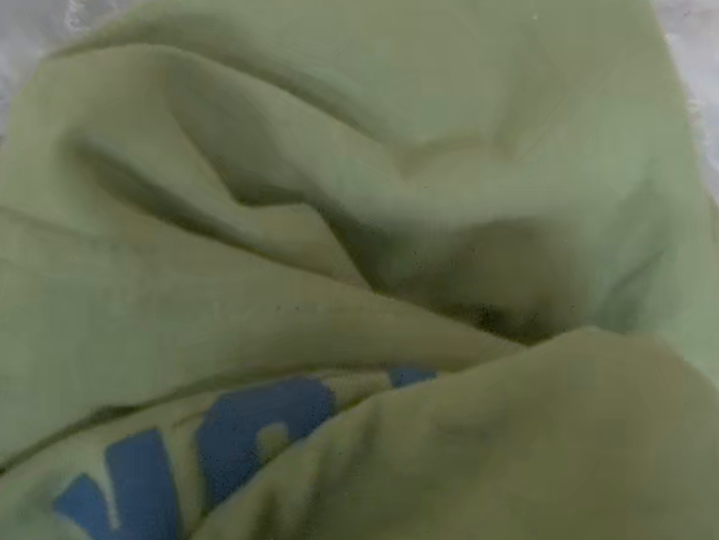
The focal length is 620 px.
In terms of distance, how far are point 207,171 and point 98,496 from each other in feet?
0.151

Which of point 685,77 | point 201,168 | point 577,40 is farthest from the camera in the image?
point 685,77

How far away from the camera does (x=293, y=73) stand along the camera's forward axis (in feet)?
0.395

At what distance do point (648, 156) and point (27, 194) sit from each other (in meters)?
0.110

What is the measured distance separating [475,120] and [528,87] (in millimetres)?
13

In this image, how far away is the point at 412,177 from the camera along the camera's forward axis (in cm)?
11.6

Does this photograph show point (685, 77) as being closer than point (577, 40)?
No

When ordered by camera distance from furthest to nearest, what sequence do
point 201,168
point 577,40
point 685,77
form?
1. point 685,77
2. point 577,40
3. point 201,168

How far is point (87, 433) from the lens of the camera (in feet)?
0.293

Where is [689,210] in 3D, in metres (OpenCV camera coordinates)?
(0.071, -0.012, 0.123)

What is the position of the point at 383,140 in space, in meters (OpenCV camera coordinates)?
(0.006, -0.024, 0.120)

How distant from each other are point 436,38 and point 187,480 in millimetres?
87

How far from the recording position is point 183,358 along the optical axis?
93 millimetres

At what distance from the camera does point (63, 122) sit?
95 millimetres

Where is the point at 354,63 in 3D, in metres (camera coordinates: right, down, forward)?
(0.000, -0.038, 0.121)

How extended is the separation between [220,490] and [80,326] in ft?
0.093

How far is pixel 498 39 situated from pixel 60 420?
0.323 feet

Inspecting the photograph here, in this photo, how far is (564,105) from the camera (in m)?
0.119

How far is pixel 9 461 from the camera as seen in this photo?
0.091m

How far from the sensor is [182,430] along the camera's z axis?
88mm

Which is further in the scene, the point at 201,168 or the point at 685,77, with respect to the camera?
the point at 685,77

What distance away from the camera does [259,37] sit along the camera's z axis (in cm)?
12.0
